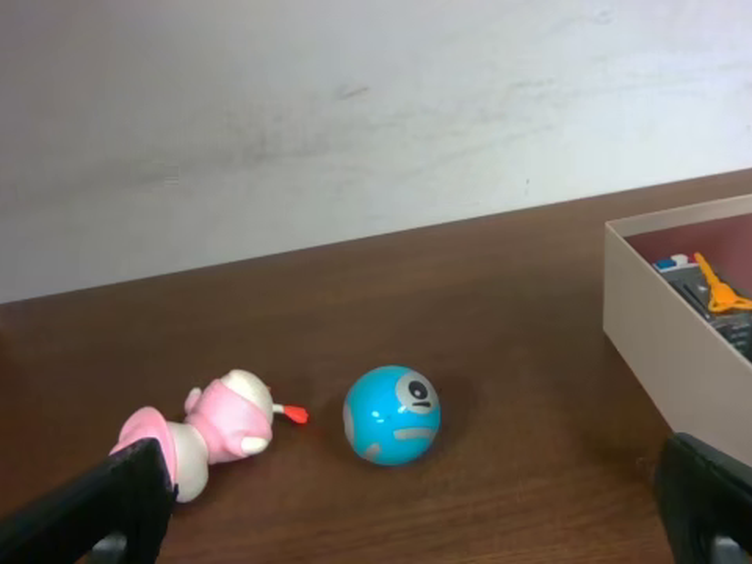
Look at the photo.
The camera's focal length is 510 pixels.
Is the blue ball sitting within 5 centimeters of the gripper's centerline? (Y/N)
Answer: N
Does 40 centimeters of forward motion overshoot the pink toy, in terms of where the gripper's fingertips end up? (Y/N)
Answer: Y
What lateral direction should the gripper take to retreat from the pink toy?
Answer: Right
